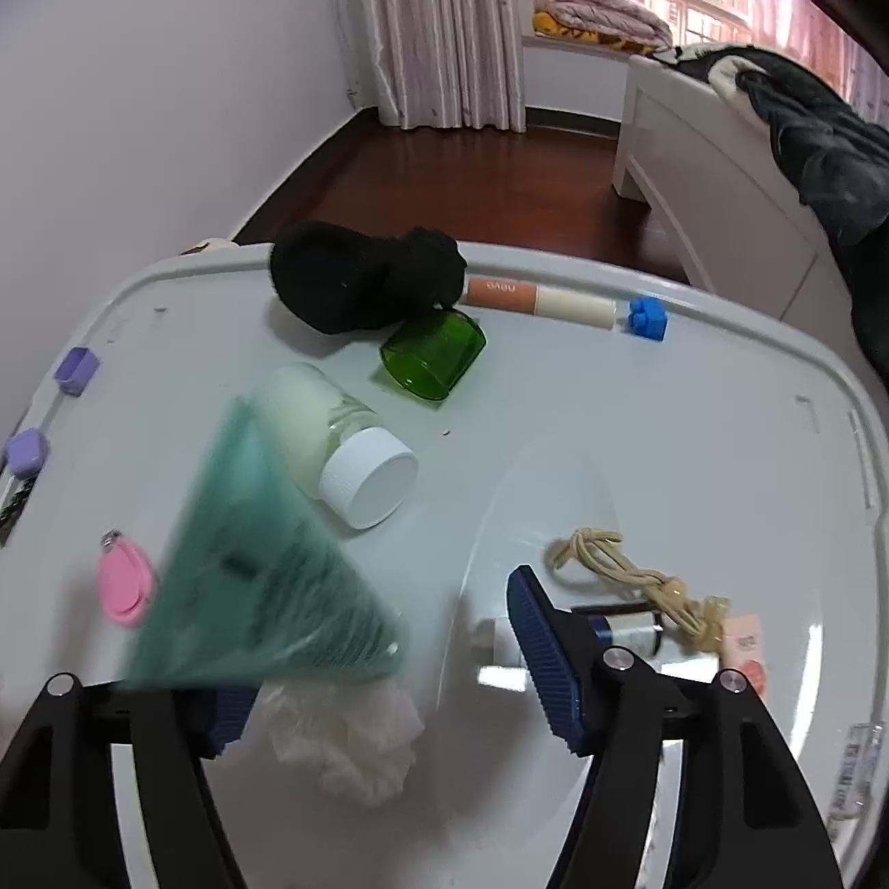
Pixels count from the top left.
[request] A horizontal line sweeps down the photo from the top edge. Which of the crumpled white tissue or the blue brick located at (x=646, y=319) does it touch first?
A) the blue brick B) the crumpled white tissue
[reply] A) the blue brick
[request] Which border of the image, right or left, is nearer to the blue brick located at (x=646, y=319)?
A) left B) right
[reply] B) right
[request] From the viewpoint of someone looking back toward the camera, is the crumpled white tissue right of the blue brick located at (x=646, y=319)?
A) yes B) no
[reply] A) yes
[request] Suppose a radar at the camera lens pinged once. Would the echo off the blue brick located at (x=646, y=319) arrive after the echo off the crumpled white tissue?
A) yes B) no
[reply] A) yes
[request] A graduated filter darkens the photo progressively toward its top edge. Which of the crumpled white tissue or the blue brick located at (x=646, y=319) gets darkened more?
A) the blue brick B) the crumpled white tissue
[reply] A) the blue brick
